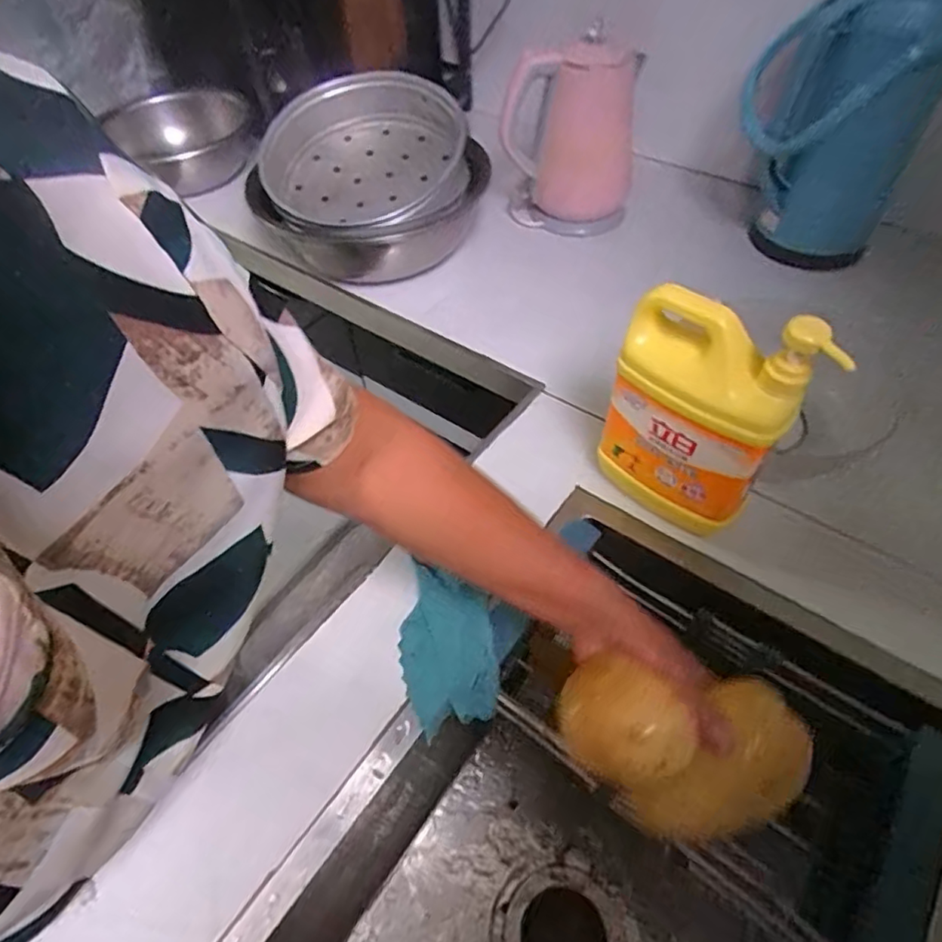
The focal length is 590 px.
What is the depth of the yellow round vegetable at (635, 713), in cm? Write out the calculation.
Endpoints: (557, 723), (695, 723)
True size ≈ 8.8 cm
Apparent size = 695 - 557 = 138 px
Depth = focal length · true size / apparent size = 590 · 8.8 / 138 = 37.6 cm
